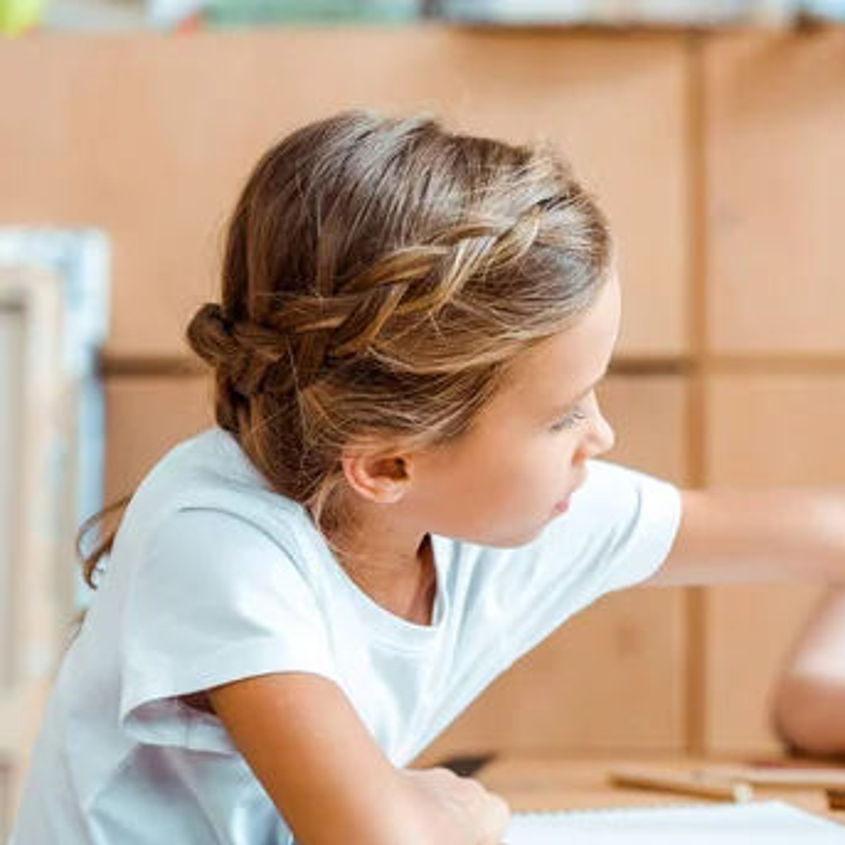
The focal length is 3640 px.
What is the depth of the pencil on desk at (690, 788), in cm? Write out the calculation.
Endpoints: (609, 776), (754, 794)
Physical size ≈ 9.5 cm
Size in pixels = √((754 − 609)² + (794 − 776)²) = 146 px
Distance = focal length × physical size ÷ size in pixels = 3640 × 9.5 ÷ 146 = 236.8 cm
